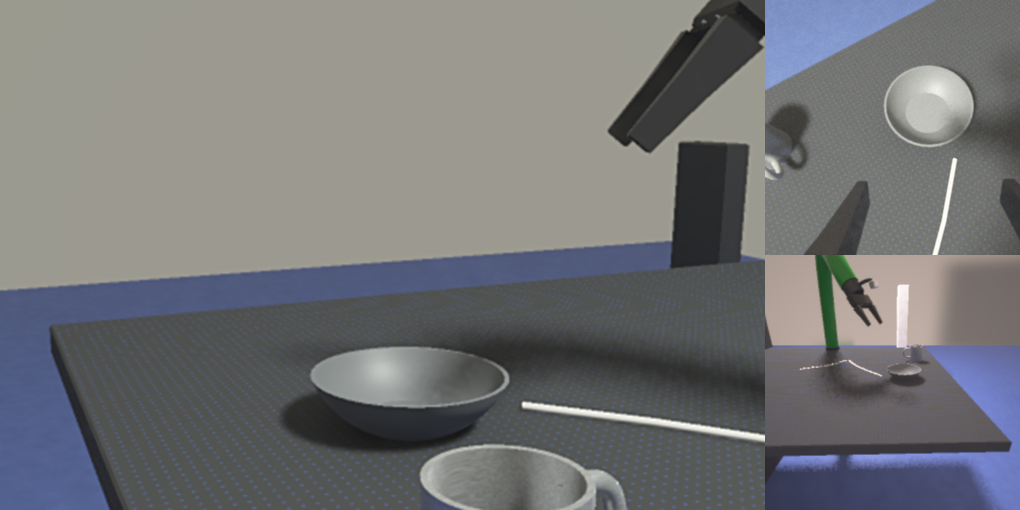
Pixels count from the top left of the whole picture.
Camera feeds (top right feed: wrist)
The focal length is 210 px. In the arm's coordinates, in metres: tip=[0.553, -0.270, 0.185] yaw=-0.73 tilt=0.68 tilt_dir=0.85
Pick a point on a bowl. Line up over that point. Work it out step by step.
Bowl: pixel (928, 106)
Going straight down, the gripper lands at: (925, 196)
Gap right in the picture ≈ 0.010 m
Gap up in the picture ≈ 0.147 m
Picture right, in the arm's axes = (cos(yaw), sin(yaw)) = (cos(-0.73), sin(-0.73)) = (0.745, -0.667)
Picture up, in the arm's axes = (-sin(yaw), cos(yaw)) = (0.667, 0.745)
Move = gap right * picture right + gap up * picture up = 0.010 * (0.745, -0.667) + 0.147 * (0.667, 0.745) = (0.105, 0.103) m
New position = tip + move = (0.553, -0.270) + (0.105, 0.103) = (0.658, -0.167) m
Distance to move = sqrt(0.105^2 + 0.103^2) = 0.147 m
Already lined up (within 0.02 m)? 0.147 >= 0.02, so no
